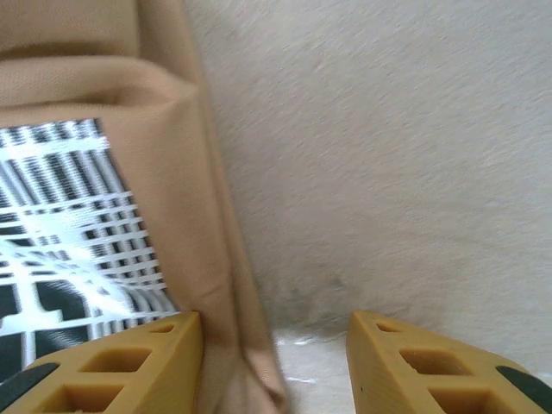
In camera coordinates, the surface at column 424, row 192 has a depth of 81 mm.
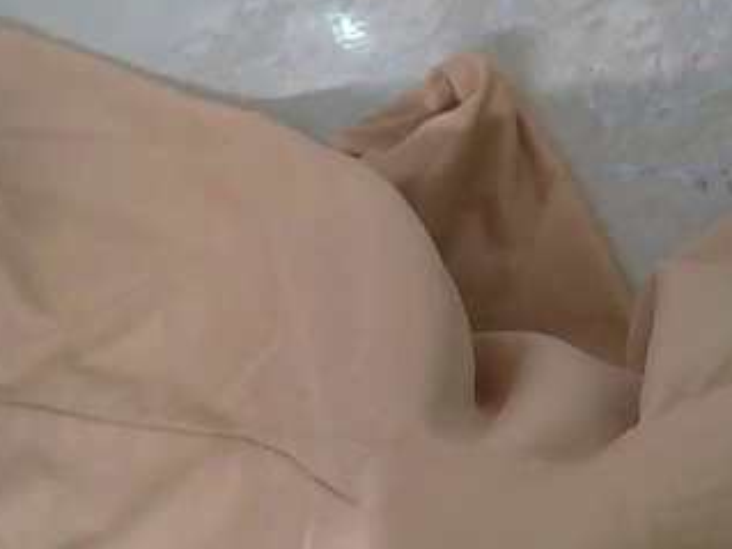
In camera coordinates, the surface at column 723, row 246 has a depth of 246 mm.
